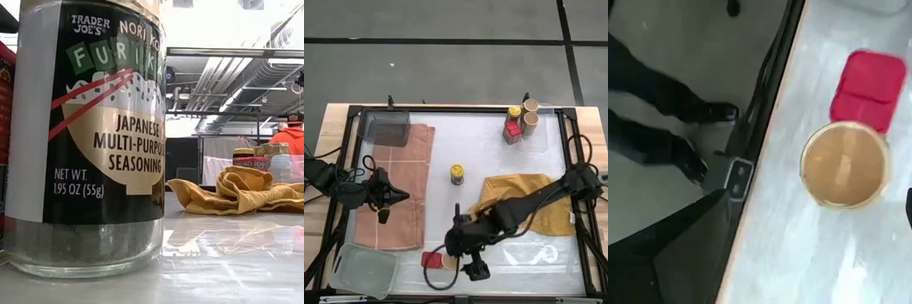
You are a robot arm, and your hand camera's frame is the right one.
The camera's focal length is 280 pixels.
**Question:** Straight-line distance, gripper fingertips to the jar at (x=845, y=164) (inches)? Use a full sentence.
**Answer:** The straight-line distance between the gripper tips and the jar at (x=845, y=164) is 3.0 inches.

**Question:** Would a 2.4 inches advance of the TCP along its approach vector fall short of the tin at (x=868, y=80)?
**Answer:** Yes

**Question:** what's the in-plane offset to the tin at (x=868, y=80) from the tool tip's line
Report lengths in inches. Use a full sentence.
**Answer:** You point straight at the tin at (x=868, y=80) after moving 1.8 inches to the right and 1.3 inches up.

